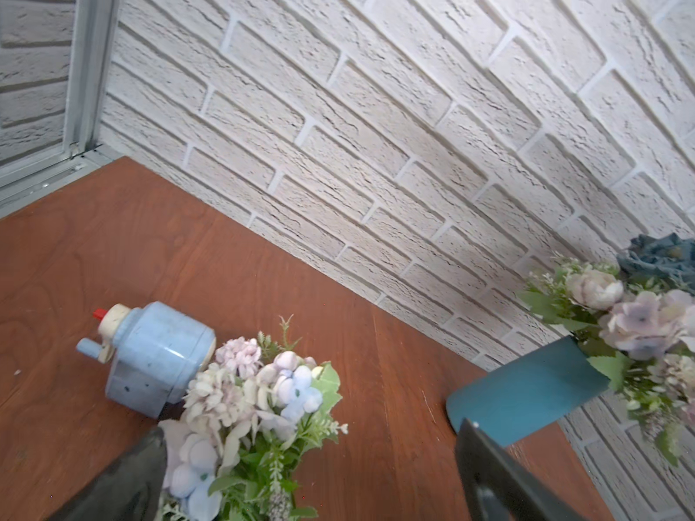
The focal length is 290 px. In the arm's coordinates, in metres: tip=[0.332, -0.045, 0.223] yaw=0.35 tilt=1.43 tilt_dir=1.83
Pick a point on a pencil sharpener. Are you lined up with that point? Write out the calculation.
Pencil sharpener: pixel (155, 356)
Going straight down, the gripper lands: below the image
Error right in the image: about -0.056 m
Error up in the image: about 0.098 m
Image right, in the arm's axes = (cos(yaw), sin(yaw)) = (cos(0.35), sin(0.35)) = (0.939, 0.343)
Image up, in the arm's axes = (-sin(yaw), cos(yaw)) = (-0.343, 0.939)
Move = error right * image right + error up * image up = -0.056 * (0.939, 0.343) + 0.098 * (-0.343, 0.939) = (-0.086, 0.073) m
Goal = tip + move = (0.332, -0.045) + (-0.086, 0.073) = (0.246, 0.028) m
Length of the move = sqrt((-0.086)^2 + 0.073^2) = 0.113 m
Lined up (within 0.02 m)? 0.113 >= 0.02, so no
